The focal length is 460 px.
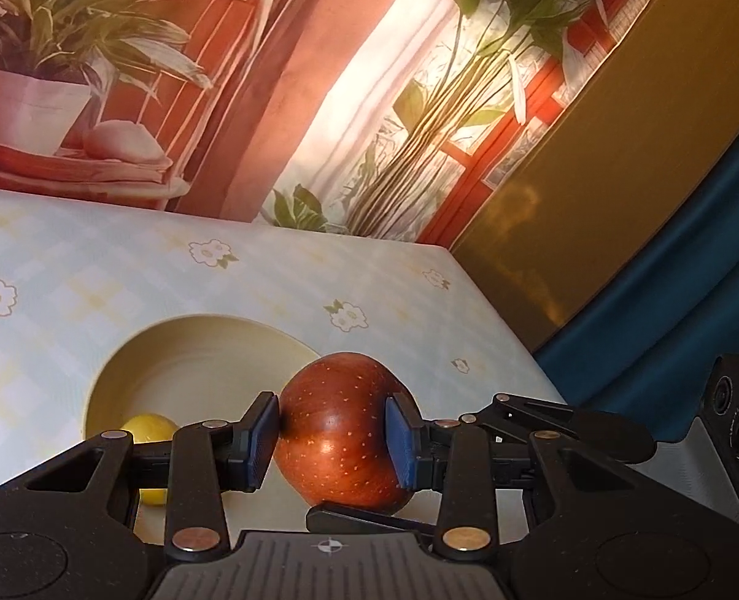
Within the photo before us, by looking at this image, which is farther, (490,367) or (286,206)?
(286,206)

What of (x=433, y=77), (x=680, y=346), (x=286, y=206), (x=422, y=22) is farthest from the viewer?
(x=680, y=346)

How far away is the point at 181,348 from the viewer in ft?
0.909

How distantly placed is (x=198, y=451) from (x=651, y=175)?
870 mm

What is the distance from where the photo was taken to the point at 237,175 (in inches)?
20.73

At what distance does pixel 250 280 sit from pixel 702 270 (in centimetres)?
75.5

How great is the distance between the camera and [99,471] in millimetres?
73

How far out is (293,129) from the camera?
1.667 feet

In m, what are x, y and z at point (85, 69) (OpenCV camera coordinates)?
(-0.255, -0.212, 0.322)

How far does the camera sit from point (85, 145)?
1.237 feet

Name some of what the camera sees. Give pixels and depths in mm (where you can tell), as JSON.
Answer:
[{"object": "red apple", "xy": [340, 426], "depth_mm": 145}, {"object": "cream plate", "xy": [205, 353], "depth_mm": 291}, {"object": "yellow fruit", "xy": [150, 429]}]

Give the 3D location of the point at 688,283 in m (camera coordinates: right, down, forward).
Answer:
(0.578, -0.027, 0.682)

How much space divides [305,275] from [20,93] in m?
0.337

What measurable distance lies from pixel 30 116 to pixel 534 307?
0.890 meters

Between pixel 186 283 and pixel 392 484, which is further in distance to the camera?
pixel 186 283

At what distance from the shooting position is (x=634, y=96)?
2.075ft

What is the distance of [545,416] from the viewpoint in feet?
0.681

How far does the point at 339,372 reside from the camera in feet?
0.508
